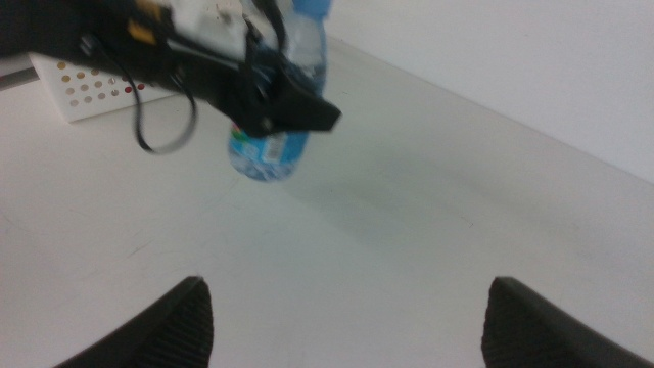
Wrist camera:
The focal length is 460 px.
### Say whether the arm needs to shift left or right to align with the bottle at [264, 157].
left

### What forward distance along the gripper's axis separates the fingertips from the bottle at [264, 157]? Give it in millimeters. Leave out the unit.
253

